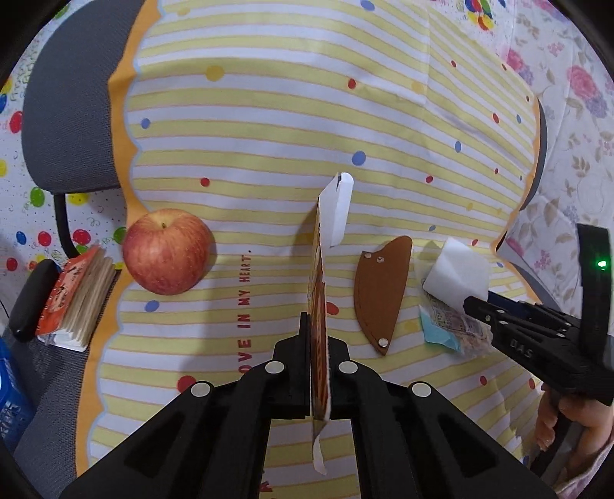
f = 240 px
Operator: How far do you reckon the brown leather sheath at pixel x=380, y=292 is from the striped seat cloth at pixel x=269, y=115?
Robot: 18.1 centimetres
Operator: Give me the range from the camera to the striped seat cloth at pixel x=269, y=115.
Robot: 15.9 centimetres
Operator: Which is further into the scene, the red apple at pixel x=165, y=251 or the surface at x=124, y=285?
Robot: the surface at x=124, y=285
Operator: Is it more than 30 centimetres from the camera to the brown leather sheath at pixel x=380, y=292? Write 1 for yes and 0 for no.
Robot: 0
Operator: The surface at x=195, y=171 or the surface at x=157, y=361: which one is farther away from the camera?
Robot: the surface at x=195, y=171
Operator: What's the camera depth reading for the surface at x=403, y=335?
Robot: 18.0 centimetres
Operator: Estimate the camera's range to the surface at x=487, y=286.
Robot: 19.3 centimetres
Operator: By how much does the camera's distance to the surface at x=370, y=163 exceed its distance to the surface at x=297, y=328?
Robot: 3.4 centimetres
